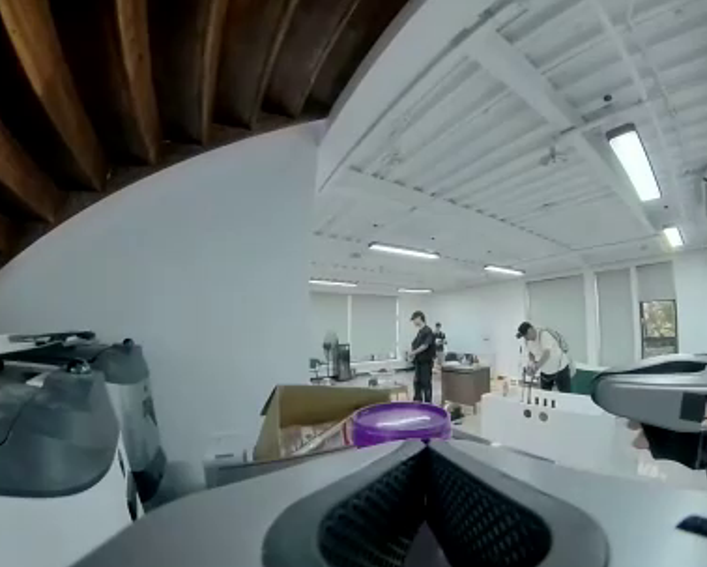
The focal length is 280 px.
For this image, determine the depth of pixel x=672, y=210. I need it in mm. 2123 millimeters
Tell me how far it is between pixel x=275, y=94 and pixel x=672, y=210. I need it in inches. 175.9 inches
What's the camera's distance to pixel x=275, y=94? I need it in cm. 146.1 centimeters
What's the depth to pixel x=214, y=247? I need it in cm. 147.3 centimeters
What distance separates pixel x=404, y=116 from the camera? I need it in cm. 184.9 centimeters
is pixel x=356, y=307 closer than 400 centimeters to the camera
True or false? false
